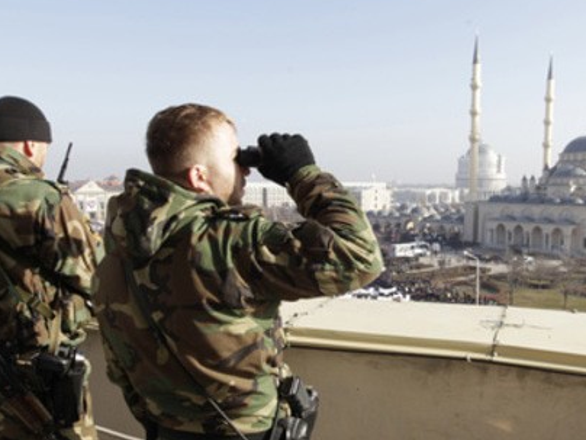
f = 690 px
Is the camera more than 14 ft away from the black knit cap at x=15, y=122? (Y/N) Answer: N
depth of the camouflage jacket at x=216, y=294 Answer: 4.8 ft
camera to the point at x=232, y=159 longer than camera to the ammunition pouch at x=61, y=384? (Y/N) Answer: N
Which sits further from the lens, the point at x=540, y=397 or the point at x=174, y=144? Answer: The point at x=540, y=397
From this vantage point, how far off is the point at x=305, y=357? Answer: 7.6 ft
